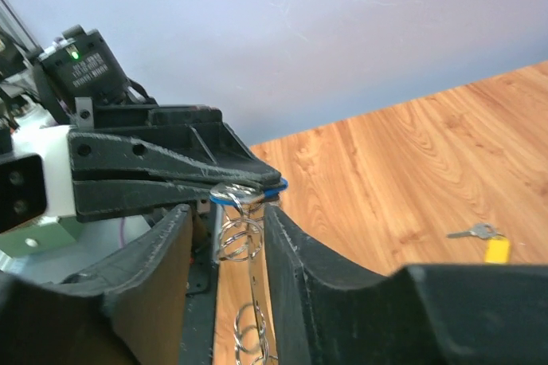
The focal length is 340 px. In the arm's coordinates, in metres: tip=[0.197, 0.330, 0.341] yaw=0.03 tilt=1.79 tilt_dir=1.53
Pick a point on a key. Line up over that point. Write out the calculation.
Key: pixel (483, 229)
Going straight down, the gripper lands: below the picture
Offset right in the picture ≈ 0.241 m
Offset up in the picture ≈ 0.195 m
Picture right, in the arm's axes = (cos(yaw), sin(yaw)) = (cos(0.03), sin(0.03)) = (1.000, 0.030)
Picture up, in the arm's axes = (-sin(yaw), cos(yaw)) = (-0.030, 1.000)
Move = offset right × picture right + offset up × picture up = 0.241 × (1.000, 0.030) + 0.195 × (-0.030, 1.000) = (0.235, 0.202) m
Target = tip + move = (0.197, 0.330) + (0.235, 0.202) = (0.432, 0.532) m
Length of the move = √(0.235² + 0.202²) = 0.310 m
Already lined up (within 0.02 m)? 0.310 ≥ 0.02, so no
